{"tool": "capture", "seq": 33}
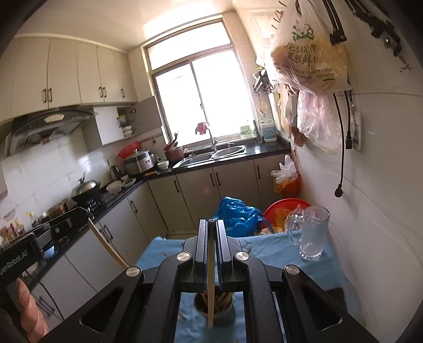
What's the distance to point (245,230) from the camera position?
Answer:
About 72.8 centimetres
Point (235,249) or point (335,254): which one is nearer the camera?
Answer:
Point (235,249)
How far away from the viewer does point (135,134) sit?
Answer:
About 194.7 centimetres
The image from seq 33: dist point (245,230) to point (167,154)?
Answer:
About 141.6 centimetres
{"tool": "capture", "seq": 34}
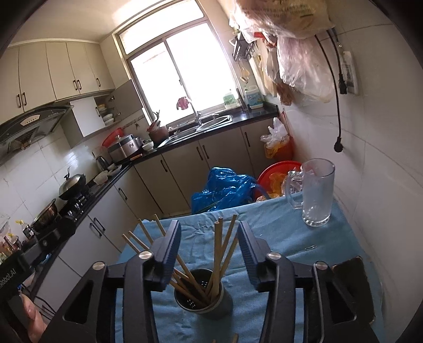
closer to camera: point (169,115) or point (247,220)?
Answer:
Point (247,220)
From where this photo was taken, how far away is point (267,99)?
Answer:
About 131.1 centimetres
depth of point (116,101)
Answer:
About 167.3 centimetres
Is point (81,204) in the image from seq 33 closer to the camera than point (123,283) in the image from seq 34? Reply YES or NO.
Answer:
NO
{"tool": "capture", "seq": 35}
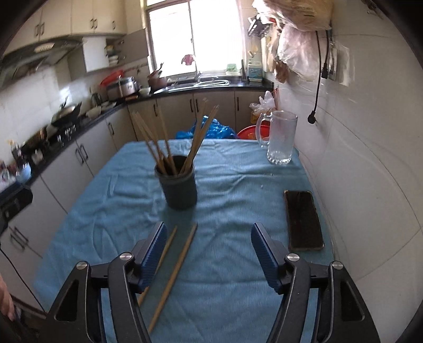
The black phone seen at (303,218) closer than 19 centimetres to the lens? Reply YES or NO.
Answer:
NO
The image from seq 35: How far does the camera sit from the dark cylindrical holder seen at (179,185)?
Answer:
About 31.4 centimetres
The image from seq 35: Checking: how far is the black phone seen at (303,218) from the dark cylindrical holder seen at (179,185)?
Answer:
About 27.3 centimetres
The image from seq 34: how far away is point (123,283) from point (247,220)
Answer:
About 42.2 centimetres
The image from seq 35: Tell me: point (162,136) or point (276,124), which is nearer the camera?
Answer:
Point (276,124)
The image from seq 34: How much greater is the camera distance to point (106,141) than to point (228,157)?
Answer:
About 26.5 centimetres
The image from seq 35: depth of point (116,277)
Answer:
About 5.7 centimetres
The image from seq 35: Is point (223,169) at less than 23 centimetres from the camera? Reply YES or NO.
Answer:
NO
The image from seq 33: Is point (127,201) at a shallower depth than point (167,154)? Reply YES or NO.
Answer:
YES
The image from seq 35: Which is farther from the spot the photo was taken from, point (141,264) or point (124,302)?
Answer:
Point (141,264)
